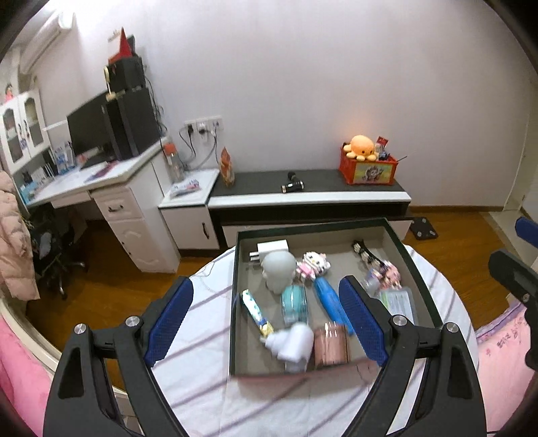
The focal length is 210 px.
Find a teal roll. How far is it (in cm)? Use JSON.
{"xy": [295, 305], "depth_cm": 24.3}
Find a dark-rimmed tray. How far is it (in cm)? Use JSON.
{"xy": [235, 303], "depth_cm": 26.0}
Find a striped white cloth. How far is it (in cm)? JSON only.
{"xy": [201, 353], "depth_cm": 23.8}
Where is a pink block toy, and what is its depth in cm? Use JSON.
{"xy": [314, 265], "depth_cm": 31.1}
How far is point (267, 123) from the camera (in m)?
1.129
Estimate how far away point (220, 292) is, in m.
0.320
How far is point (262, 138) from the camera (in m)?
1.186
